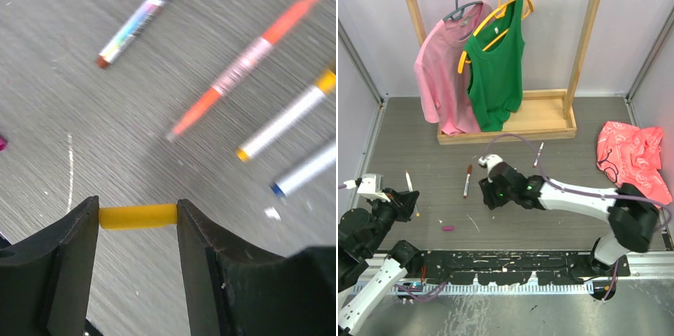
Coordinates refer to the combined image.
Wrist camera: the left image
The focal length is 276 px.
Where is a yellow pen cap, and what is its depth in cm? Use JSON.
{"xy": [137, 216], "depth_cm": 14.2}
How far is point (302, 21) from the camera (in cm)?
19.6
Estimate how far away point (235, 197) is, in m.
0.221
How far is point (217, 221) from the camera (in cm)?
22.6
